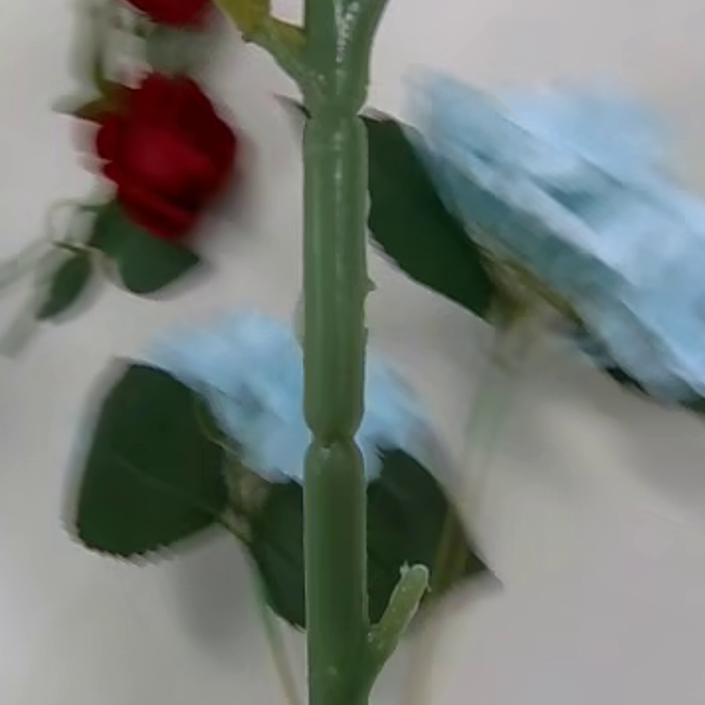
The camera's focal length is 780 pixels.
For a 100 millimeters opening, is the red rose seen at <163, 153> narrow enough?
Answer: Yes
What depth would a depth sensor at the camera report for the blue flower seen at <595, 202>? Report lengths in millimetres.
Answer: About 250 millimeters
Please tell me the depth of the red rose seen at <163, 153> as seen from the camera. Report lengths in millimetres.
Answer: About 410 millimeters
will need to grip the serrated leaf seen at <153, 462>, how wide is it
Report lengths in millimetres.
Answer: About 66 millimeters
